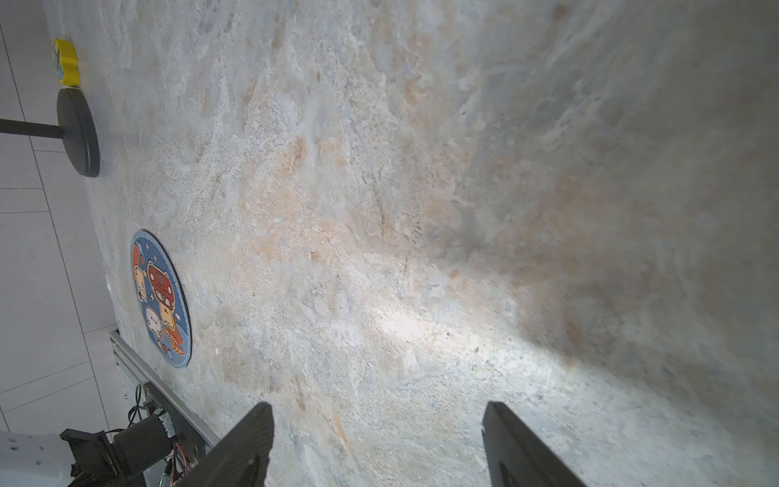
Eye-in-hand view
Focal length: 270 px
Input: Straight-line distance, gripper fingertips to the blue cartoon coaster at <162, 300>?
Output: 40.4 centimeters
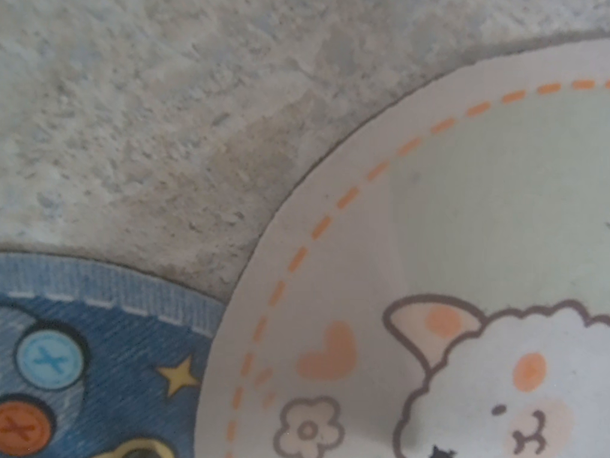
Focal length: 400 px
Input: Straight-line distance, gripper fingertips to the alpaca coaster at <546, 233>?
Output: 7.6 centimeters
